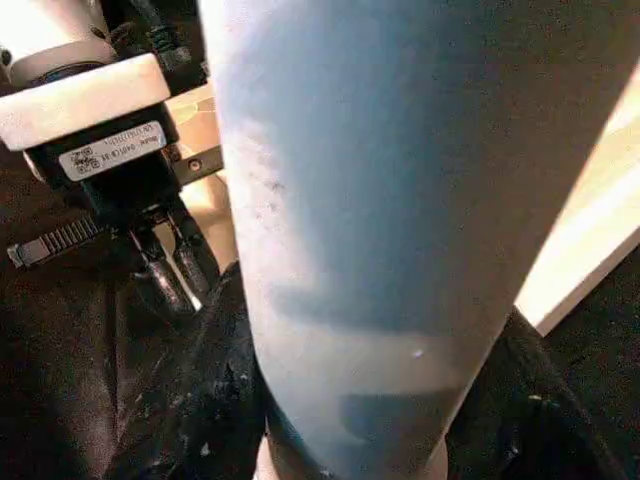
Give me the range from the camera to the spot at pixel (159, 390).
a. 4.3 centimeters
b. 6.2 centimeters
b. 6.2 centimeters
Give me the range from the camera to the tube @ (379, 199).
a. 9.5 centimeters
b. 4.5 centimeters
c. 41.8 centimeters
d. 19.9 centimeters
b. 4.5 centimeters
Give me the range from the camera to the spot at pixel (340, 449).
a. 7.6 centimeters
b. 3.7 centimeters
a. 7.6 centimeters
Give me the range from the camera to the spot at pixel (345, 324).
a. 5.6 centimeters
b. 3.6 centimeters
a. 5.6 centimeters
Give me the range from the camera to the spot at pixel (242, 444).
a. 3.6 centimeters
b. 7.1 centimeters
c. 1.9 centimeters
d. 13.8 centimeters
b. 7.1 centimeters
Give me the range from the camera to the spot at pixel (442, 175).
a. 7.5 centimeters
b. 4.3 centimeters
b. 4.3 centimeters
